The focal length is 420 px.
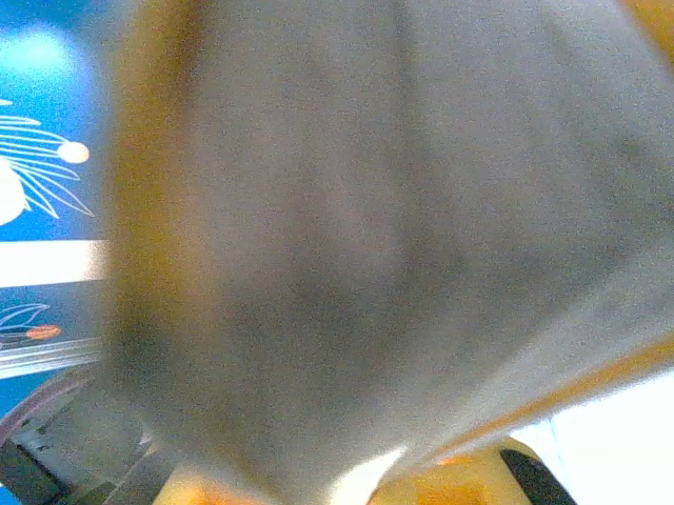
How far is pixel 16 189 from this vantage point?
0.54 meters

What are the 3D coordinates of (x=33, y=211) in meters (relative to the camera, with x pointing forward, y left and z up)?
(0.583, 0.430, 0.058)

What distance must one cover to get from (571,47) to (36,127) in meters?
0.55

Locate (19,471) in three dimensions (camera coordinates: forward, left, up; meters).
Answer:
(0.241, 0.185, -0.129)

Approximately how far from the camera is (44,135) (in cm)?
49.4

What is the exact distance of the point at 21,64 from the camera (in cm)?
42.3

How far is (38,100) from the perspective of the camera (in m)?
0.46

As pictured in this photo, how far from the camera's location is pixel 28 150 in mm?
503

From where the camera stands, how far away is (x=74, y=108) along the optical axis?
0.48 metres

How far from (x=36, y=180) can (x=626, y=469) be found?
673 mm

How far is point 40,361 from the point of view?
0.87 metres

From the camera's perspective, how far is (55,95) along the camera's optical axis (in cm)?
46.1

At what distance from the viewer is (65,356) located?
0.90 meters

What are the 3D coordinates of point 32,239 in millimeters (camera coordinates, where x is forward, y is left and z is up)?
(625, 462, 20)
